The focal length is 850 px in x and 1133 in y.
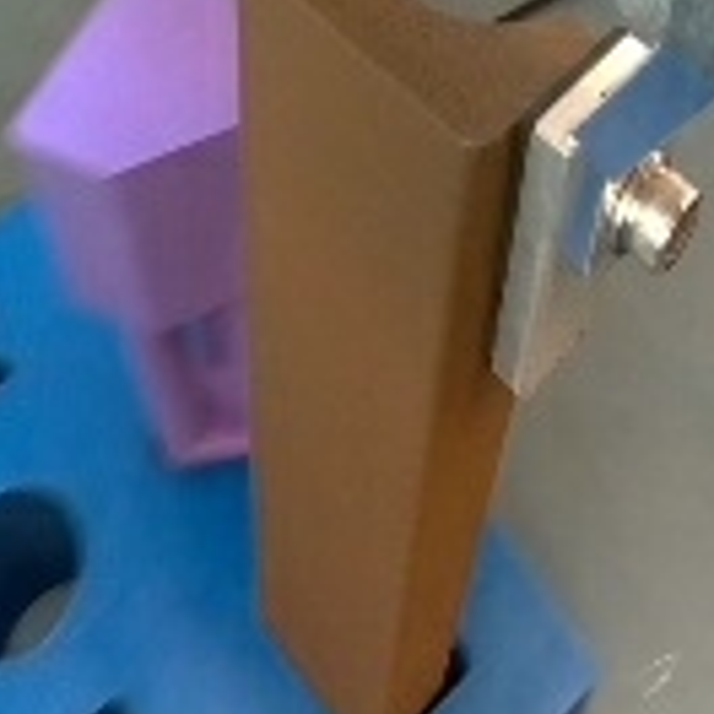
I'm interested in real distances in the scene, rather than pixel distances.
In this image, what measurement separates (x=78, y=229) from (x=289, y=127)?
0.080m

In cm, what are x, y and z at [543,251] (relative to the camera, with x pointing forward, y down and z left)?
(11.5, -1.1, -2.5)

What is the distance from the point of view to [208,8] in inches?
7.86

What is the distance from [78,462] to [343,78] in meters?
0.178

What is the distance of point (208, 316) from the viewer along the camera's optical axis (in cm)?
24.6

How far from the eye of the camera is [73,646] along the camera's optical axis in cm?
23.7

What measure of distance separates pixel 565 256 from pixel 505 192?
0.43 inches

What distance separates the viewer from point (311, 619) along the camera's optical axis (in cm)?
20.7

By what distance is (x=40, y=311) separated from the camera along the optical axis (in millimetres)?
293

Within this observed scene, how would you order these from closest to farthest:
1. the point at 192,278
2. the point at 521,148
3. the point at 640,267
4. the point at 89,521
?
the point at 521,148 < the point at 192,278 < the point at 89,521 < the point at 640,267

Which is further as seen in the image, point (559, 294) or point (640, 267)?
point (640, 267)

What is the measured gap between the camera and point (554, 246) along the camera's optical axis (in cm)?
11.5

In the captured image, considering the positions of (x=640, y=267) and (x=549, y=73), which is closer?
(x=549, y=73)

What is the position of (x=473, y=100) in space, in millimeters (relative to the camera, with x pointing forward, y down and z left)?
(110, -25, -15)

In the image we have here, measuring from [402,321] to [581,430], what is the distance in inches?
8.18

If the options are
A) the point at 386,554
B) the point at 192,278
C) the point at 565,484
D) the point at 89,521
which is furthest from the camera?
the point at 565,484

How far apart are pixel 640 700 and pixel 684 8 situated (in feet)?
0.704

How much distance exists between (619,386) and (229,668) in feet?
0.578

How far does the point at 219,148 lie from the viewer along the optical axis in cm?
18.3

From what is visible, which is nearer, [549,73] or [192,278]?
[549,73]

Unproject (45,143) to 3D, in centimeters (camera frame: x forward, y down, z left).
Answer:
(18.1, -3.4, 6.6)

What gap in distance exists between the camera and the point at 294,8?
12.1cm

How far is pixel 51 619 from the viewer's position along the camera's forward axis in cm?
29.3
